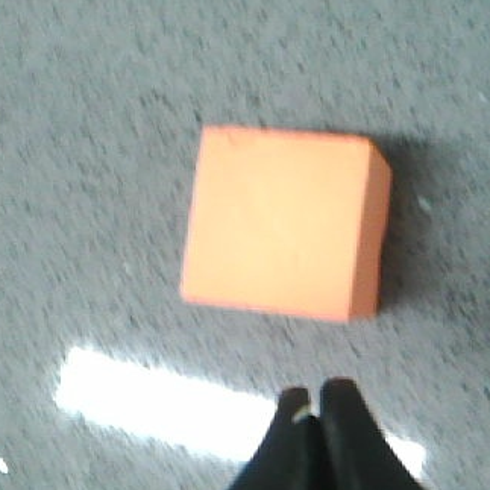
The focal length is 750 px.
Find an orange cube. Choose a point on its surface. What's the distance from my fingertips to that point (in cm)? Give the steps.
Where the fingertips would meet: at (334, 442), depth ≈ 11.7 cm
Orange cube: at (287, 220), depth ≈ 24.9 cm
Forward = object depth − fingertip depth = 24.9 − 11.7 = 13.2 cm
Right of the fingertips ≈ -1.2 cm
Down from the fingertips ≈ -3.7 cm
Distance = √(forward² + right² + down²) = √(13.2² + (-1.2)² + (-3.7)²) = 13.8 cm
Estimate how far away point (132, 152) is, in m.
0.329
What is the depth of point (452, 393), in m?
0.290
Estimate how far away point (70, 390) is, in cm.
32.3
